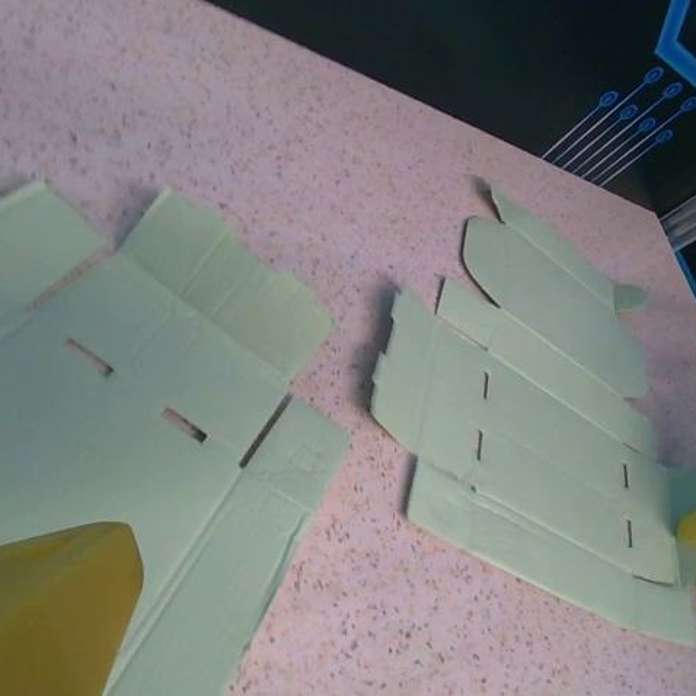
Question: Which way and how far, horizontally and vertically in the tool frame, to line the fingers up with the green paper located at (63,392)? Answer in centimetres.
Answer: It's 13.4 cm to the left and 3.8 cm down in the gripper's frame.

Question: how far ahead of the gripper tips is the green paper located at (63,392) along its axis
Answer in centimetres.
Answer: The green paper located at (63,392): 11.2 cm.

